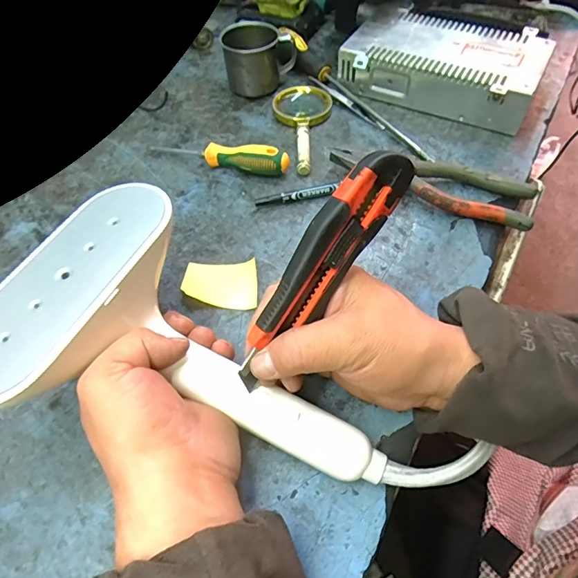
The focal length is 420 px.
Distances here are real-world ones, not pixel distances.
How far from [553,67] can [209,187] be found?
0.466 m

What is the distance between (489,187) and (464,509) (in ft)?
1.208

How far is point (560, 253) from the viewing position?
4.521ft

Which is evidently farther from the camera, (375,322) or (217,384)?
(217,384)

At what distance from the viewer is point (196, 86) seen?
549mm

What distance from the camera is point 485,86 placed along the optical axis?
0.436 metres

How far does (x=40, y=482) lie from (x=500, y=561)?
419 millimetres

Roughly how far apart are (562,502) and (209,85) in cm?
62.2

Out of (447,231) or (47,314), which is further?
(447,231)

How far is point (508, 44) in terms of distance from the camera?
47.3 cm

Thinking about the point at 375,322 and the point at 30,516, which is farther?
the point at 30,516

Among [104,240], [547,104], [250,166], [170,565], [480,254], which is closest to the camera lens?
[170,565]

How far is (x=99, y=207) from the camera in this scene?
0.283 m

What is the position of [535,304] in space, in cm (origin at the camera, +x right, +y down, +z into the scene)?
(73.4, 4.6, 126.5)

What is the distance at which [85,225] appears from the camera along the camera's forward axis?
0.274m

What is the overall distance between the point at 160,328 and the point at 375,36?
0.429 metres

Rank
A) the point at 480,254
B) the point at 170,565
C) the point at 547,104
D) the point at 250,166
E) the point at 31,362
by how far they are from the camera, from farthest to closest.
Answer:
the point at 547,104
the point at 250,166
the point at 480,254
the point at 31,362
the point at 170,565

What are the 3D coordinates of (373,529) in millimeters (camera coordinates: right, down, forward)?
(52, 149, 262)

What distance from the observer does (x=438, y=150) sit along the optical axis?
0.458 meters

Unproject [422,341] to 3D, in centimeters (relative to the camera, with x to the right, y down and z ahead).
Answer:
(7.8, 3.1, 24.8)

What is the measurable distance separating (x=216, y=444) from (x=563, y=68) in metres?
0.613

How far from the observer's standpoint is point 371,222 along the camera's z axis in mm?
254

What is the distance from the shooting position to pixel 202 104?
526mm
